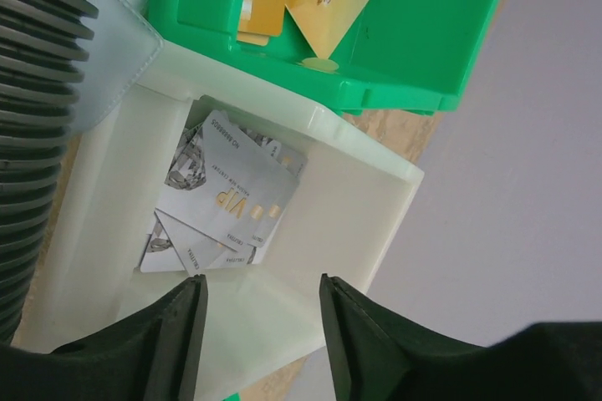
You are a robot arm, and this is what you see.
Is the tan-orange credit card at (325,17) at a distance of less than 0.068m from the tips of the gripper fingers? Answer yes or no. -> No.
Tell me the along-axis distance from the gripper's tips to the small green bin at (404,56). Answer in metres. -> 0.143m.
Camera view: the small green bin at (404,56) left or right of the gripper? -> Right.
